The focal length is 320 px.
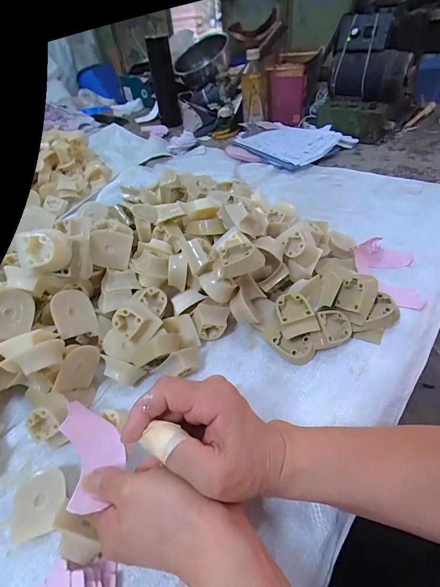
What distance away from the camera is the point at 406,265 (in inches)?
17.38

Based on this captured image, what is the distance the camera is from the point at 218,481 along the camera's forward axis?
193 mm

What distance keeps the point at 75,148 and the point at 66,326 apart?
1.735 ft

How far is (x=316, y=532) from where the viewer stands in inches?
9.67

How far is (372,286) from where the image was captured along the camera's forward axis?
354 mm

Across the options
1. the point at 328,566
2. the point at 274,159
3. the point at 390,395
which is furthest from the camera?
the point at 274,159

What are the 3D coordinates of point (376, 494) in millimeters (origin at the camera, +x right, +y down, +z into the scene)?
(109, 140, 224)

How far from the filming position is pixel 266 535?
0.810 feet

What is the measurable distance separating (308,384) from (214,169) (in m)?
0.56

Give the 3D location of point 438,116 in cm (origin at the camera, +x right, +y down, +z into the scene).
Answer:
(53.5, -43.2, 78.4)

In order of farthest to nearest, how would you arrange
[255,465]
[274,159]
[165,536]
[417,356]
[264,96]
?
1. [264,96]
2. [274,159]
3. [417,356]
4. [255,465]
5. [165,536]

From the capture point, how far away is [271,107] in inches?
32.84

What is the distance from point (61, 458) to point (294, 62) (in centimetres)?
91.7

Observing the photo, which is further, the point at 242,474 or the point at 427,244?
the point at 427,244

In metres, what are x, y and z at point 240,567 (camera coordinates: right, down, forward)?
(0.011, 0.147, 0.172)

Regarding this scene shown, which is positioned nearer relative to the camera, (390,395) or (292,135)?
(390,395)

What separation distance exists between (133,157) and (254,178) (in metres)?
0.33

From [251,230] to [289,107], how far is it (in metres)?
0.61

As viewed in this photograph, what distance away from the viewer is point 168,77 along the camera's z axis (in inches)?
34.09

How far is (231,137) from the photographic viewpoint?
0.81 meters

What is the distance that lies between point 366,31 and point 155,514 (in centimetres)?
81.9

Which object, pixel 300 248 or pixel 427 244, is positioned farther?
pixel 427 244

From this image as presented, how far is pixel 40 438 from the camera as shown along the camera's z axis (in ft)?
0.96
